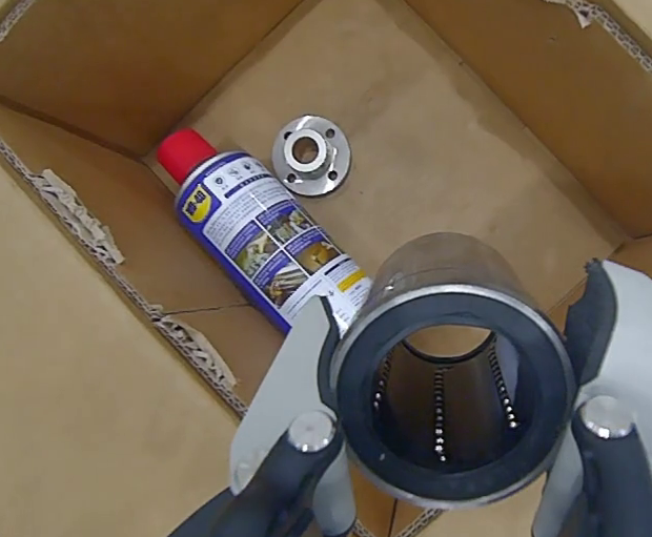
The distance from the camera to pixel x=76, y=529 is 236 millimetres.
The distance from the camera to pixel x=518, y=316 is 90 millimetres.
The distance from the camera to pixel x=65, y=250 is 242 millimetres.
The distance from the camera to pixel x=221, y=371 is 235 millimetres.
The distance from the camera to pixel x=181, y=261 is 309 millimetres.
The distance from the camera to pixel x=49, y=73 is 297 millimetres.
